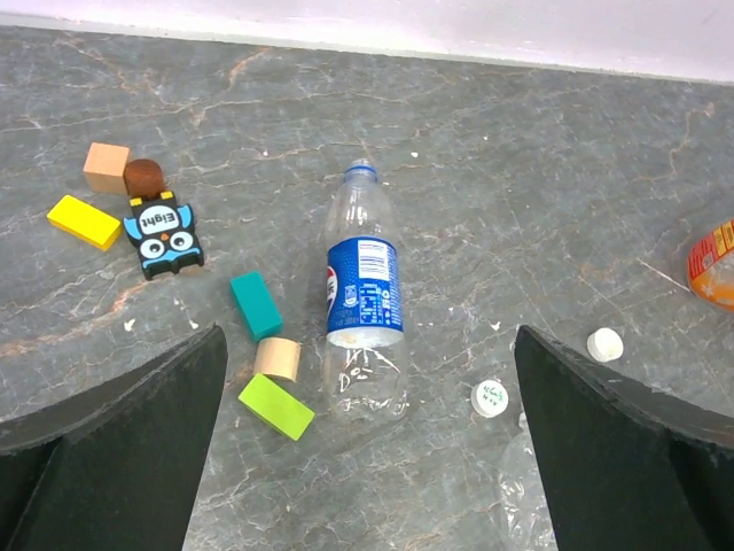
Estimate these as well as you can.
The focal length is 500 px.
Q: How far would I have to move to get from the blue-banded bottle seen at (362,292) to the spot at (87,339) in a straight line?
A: approx. 210 mm
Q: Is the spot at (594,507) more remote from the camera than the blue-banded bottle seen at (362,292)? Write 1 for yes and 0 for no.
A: 0
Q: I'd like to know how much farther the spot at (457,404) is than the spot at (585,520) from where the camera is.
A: approx. 320 mm
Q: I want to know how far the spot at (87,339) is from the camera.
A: approx. 374 mm
